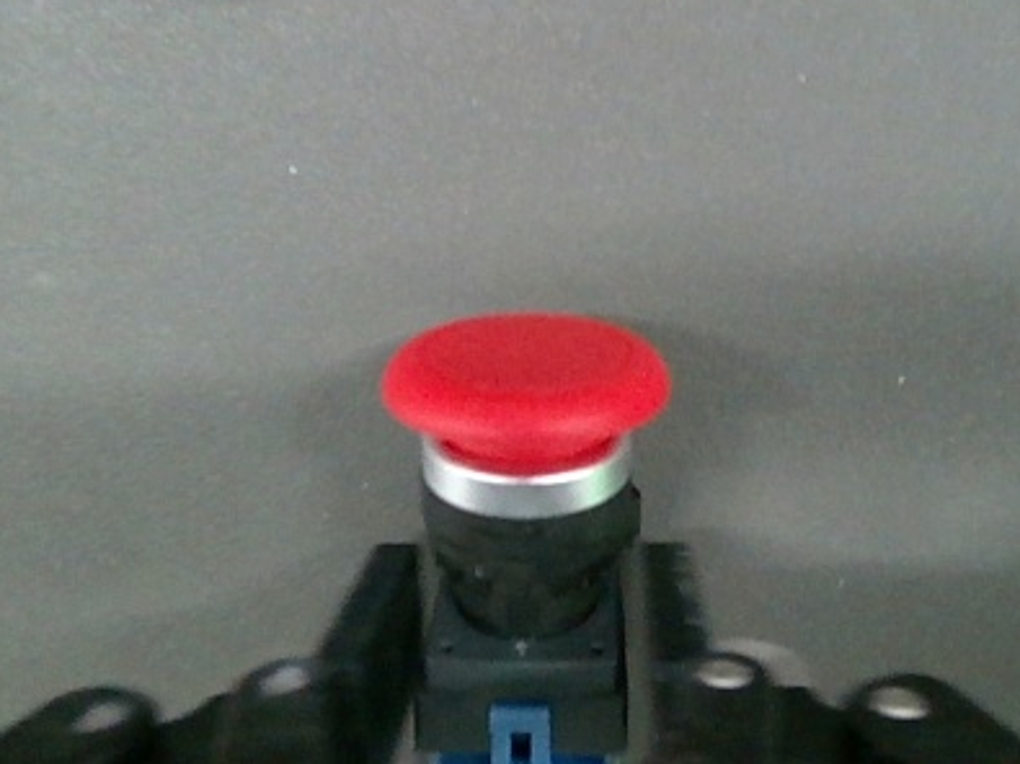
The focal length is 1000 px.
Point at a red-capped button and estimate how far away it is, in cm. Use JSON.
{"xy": [528, 391], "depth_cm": 12.9}
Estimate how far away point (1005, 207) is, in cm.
15.9
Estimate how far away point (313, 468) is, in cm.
16.7
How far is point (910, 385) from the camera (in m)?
0.16
